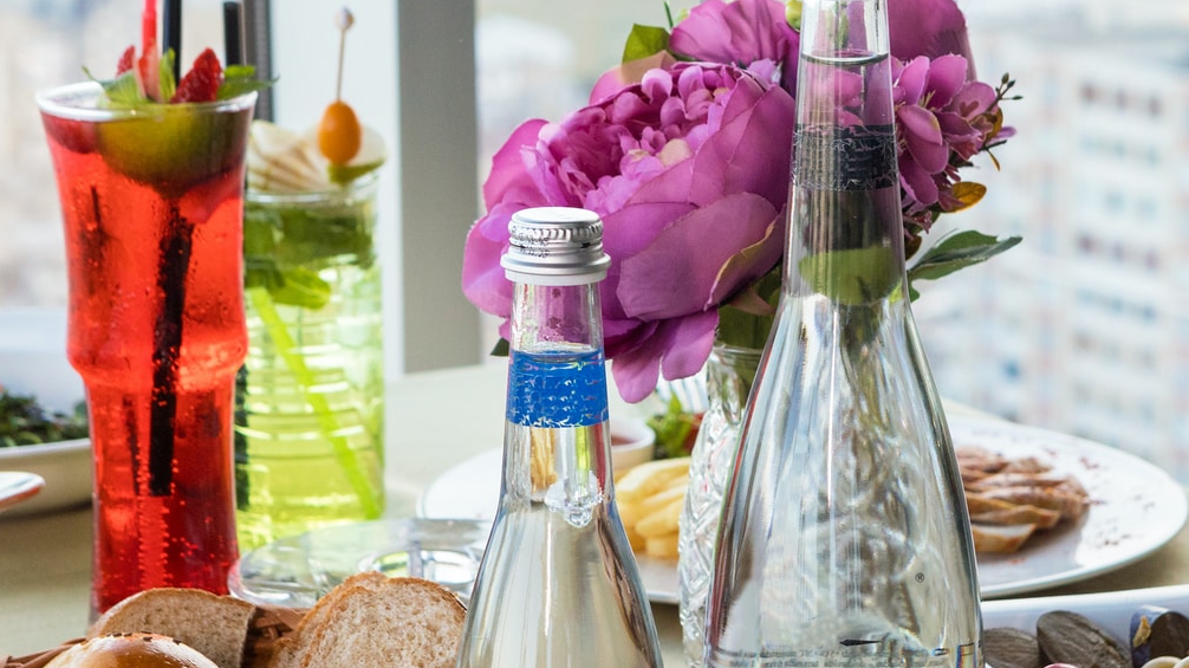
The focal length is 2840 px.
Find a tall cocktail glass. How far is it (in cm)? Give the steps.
Position in the image: (156, 325)
Edges: (145, 110), (167, 583)
Span in pixels = √((167 - 145)² + (583 - 110)²) = 474 px
Physical span ≈ 16.8 cm
Distance = focal length × physical span / span in pixels = 2840 × 16.8 / 474 = 100.7 cm
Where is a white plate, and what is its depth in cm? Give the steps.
Position in the image: (1038, 568)
Edges: (418, 504), (1186, 508)
Span in pixels = √((1186 - 418)² + (508 - 504)²) = 768 px
Physical span ≈ 32.2 cm
Distance = focal length × physical span / span in pixels = 2840 × 32.2 / 768 = 119.1 cm
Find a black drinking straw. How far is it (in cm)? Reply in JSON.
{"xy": [175, 232], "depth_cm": 99.2}
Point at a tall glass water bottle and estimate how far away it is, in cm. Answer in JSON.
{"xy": [842, 521], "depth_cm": 83.5}
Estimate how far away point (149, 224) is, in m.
0.985
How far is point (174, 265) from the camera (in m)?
1.002
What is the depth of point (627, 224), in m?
0.885
